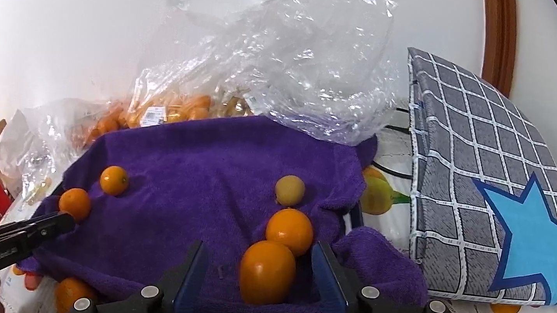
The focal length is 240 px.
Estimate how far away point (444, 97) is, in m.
0.201
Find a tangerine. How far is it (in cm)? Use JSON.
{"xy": [75, 201], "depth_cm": 20.1}
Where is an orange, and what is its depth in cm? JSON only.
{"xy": [267, 264], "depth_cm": 12.5}
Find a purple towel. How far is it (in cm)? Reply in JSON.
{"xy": [202, 178], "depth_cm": 23.9}
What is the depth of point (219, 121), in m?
0.265
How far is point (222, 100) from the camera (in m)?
0.316
